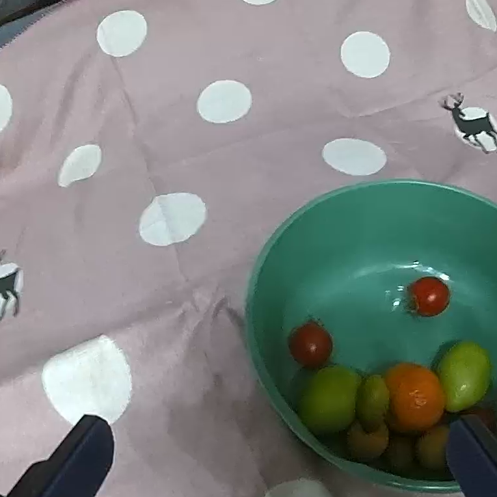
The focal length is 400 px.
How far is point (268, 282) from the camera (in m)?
0.237
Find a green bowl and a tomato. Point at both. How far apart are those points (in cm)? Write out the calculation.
Green bowl: at (342, 260), depth ≈ 29.1 cm
Tomato: at (309, 342), depth ≈ 25.9 cm
Offset across the image ≈ 6.3 cm
Depth offset = 29.1 - 25.9 = 3.2 cm
Distance = √(offset across the image² + depth offset²) = √(6.3² + 3.2²) = 7.1 cm
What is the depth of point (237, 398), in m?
0.235
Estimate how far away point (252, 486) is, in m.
0.210
